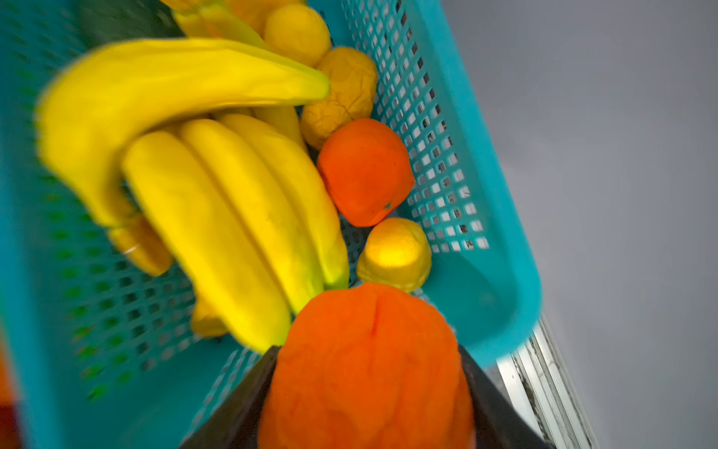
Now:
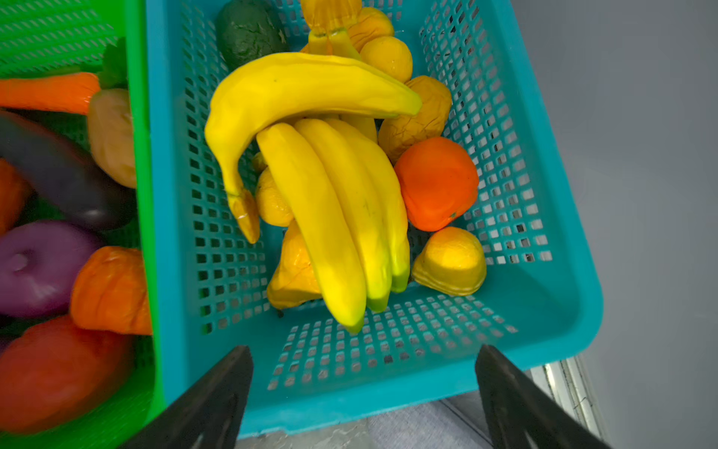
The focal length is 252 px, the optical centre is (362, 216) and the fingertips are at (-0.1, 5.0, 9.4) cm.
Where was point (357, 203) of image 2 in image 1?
[258, 217]
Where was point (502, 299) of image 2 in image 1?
[447, 292]
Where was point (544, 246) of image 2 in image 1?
[479, 232]
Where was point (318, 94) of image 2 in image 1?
[187, 91]
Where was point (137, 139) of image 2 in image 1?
out of view
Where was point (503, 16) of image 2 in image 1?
out of view
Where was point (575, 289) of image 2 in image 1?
[512, 279]
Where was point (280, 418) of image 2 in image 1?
out of view
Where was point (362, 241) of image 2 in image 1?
[274, 258]
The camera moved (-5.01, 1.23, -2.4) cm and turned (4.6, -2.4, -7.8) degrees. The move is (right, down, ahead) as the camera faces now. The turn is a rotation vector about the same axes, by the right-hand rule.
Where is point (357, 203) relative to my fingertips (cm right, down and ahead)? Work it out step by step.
Same point in image 1: (258, 217)
Lens distortion: small
Without the rotation = (258, 217) rotated by (-4.6, 2.4, 7.8) degrees = (269, 224)
Shift in x = 269 - 357 = -88 px
Pixels from centre = 269 - 362 = -93 px
Depth = (focal length × move right - pixels from centre × move ahead) / shift = (252 × (-5.01) - (-93) × (-2.4)) / (-88) = (-1262.52 - 223.2) / (-88) = -1485.72 / (-88) = 16.9 cm
Right of the camera = (x - centre x) × depth / focal length = (357 - 362) × 16.9 / 252 = -0.3 cm
Down from the camera = (y - centre y) × depth / focal length = (203 - 216) × 16.9 / 252 = -0.9 cm
From the fingertips = (right, down, depth) - fingertips = (-0.3, -0.9, 16.9) - (-0.1, 5.0, 9.4) = (-0.2, -5.9, 7.5) cm
Would the fingertips close on that exact spot? no
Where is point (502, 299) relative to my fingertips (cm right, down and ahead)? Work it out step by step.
Same point in image 1: (447, 292)
Lens distortion: small
Without the rotation = (447, 292) rotated by (-4.6, 2.4, 7.8) degrees = (449, 328)
Shift in x = 449 - 502 = -53 px
Pixels from centre = 449 - 362 = 87 px
Depth = (focal length × move right - pixels from centre × move ahead) / shift = (252 × (-5.01) - 87 × (-2.4)) / (-53) = (-1262.52 - (-208.8)) / (-53) = -1053.72 / (-53) = 19.9 cm
Right of the camera ≈ 11.1 cm
Down from the camera ≈ 6.1 cm
From the fingertips = (right, down, depth) - fingertips = (11.1, 6.1, 19.9) - (-0.1, 5.0, 9.4) = (11.2, 1.1, 10.5) cm
Would the fingertips close on that exact spot? no
